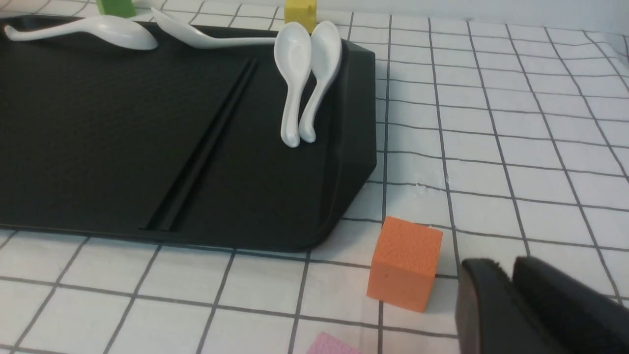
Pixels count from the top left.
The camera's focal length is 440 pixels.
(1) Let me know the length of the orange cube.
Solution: 48 millimetres
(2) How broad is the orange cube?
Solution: 34 millimetres
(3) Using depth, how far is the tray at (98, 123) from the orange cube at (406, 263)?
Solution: 286 millimetres
